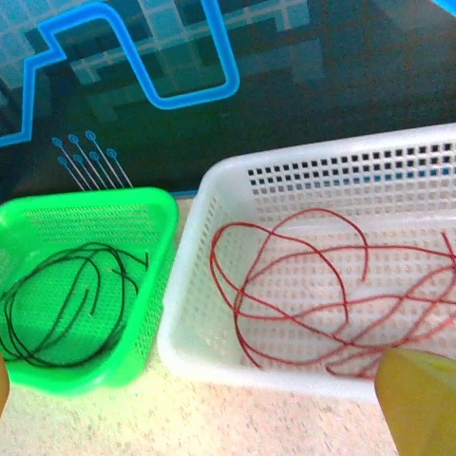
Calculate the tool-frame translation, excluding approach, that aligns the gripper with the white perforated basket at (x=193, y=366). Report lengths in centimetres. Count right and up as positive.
0.5, -15.6

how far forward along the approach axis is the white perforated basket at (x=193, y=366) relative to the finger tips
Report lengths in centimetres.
15.1

